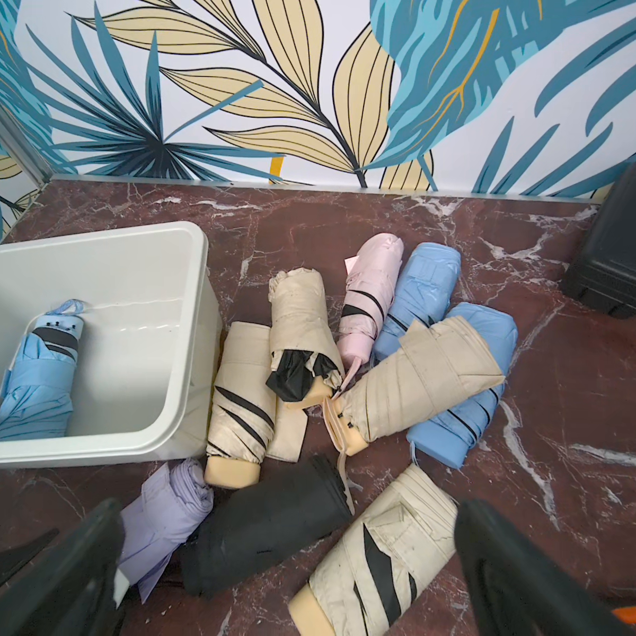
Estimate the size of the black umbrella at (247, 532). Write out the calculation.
True size: about 15.8 cm
Endpoints: (180, 566), (345, 483)
Size in pixels = sqrt((345 - 180)^2 + (566 - 483)^2) = 185 px
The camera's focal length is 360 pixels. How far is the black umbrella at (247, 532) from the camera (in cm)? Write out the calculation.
Depth = focal length * true size / size in pixels = 360 * 15.8 / 185 = 30.7 cm
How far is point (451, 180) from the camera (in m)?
0.554
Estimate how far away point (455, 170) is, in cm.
54.1
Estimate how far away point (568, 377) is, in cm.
38.0
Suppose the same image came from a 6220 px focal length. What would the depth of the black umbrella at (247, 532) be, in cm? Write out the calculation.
Depth = focal length * true size / size in pixels = 6220 * 15.8 / 185 = 531.2 cm
